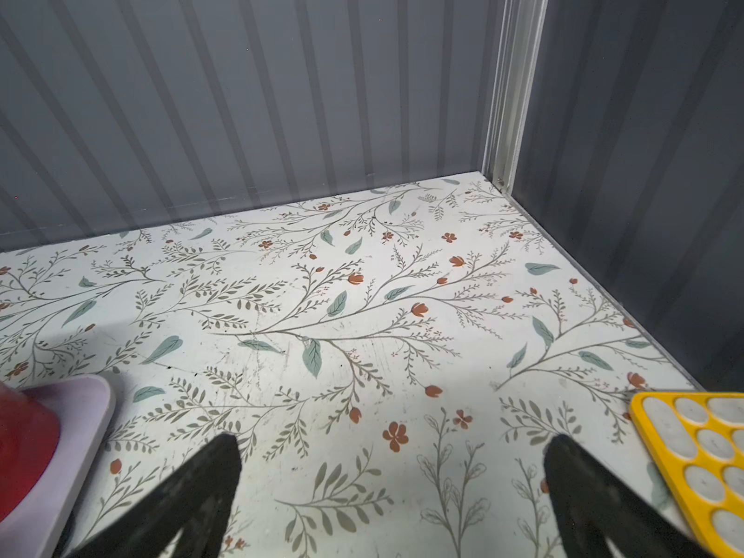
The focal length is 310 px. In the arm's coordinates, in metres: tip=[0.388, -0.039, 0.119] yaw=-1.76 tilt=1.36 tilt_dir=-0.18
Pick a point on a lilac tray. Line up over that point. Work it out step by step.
Lilac tray: at (79, 398)
Where the gripper would land: (398, 550)
Gap right in the image ≈ -0.235 m
Gap up in the image ≈ 0.084 m
Image right, in the arm's axes = (cos(yaw), sin(yaw)) = (cos(-1.76), sin(-1.76)) = (-0.188, -0.982)
Image up, in the arm's axes = (-sin(yaw), cos(yaw)) = (0.982, -0.188)
Move = gap right · image right + gap up · image up = -0.235 · (-0.188, -0.982) + 0.084 · (0.982, -0.188) = (0.127, 0.215) m
Target = tip + move = (0.388, -0.039) + (0.127, 0.215) = (0.515, 0.176) m
Length of the move = √(0.127² + 0.215²) = 0.250 m
Lined up before the move (within 0.02 m)? 0.250 ≥ 0.02, so no
